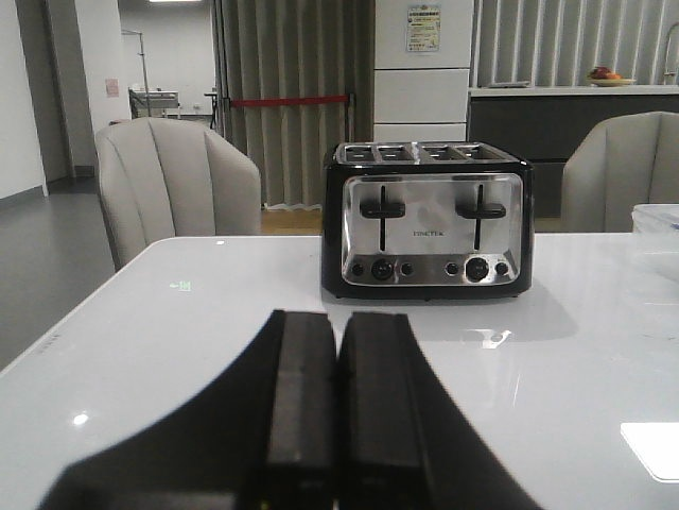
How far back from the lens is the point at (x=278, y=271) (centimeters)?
77.4

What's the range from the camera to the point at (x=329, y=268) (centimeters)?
65.3

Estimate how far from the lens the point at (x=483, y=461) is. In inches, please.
2.8

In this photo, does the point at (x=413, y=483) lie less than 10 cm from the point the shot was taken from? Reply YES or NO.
YES

